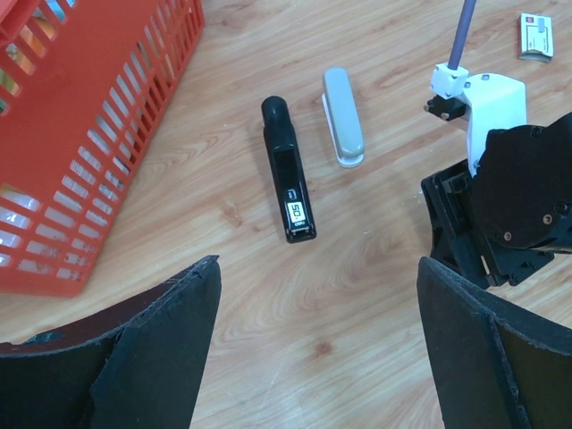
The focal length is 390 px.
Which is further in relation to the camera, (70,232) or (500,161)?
(70,232)

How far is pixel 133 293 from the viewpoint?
40.6cm

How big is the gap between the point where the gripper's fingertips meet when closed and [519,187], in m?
0.104

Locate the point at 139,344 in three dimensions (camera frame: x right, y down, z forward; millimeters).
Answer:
(-31, 28, 85)

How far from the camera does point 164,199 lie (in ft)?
1.453

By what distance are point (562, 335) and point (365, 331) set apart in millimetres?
308

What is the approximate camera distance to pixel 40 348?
0.223ft

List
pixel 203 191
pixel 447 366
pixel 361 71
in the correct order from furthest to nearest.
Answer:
pixel 361 71 > pixel 203 191 > pixel 447 366

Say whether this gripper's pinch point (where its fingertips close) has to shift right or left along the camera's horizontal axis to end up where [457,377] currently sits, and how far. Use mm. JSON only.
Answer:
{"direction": "right", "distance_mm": 34}

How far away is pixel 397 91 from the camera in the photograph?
467 millimetres

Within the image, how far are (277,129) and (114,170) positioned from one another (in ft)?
0.553

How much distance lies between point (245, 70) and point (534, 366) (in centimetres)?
49.4

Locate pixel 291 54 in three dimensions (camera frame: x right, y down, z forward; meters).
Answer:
(0.008, -0.208, 0.504)

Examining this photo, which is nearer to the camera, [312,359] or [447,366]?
[447,366]

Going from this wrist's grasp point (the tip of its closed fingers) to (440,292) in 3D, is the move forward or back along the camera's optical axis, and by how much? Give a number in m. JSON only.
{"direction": "back", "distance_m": 0.033}

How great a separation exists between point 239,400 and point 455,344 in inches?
11.92

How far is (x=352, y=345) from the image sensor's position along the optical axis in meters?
0.364

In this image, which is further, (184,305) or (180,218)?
(180,218)

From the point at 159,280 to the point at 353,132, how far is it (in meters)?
0.253

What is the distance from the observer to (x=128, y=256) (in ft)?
1.385

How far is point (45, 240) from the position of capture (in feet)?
1.083

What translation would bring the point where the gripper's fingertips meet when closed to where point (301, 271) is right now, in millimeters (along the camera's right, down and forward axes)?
(4, 39, 248)

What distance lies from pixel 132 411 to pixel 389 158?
1.301ft

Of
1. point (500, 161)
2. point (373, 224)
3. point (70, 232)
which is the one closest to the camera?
point (500, 161)

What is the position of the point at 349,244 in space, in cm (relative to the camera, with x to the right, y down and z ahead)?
(6.7, 3.1, 40.2)

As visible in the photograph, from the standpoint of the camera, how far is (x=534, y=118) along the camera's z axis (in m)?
0.435

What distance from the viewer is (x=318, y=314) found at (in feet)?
1.244
